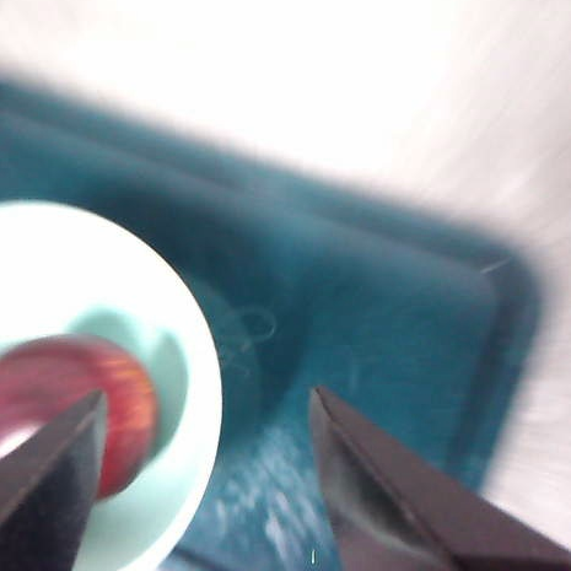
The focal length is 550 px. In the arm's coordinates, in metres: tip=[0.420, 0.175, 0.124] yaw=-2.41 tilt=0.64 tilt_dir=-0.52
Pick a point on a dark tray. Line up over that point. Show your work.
Dark tray: at (389, 306)
Spot straight below the gripper: (259, 406)
Offset right in the image ≈ 0.049 m
Offset up in the image ≈ 0.037 m
Image right, in the arm's axes = (cos(yaw), sin(yaw)) = (cos(-2.41), sin(-2.41)) = (-0.744, -0.668)
Image up, in the arm's axes = (-sin(yaw), cos(yaw)) = (0.668, -0.744)
Move = offset right × image right + offset up × image up = 0.049 × (-0.744, -0.668) + 0.037 × (0.668, -0.744) = (-0.012, -0.060) m
New position = tip + move = (0.420, 0.175) + (-0.012, -0.060) = (0.408, 0.115) m
Length of the move = √((-0.012)² + (-0.060)²) = 0.061 m
Already lined up (within 0.02 m)? 0.061 ≥ 0.02, so no
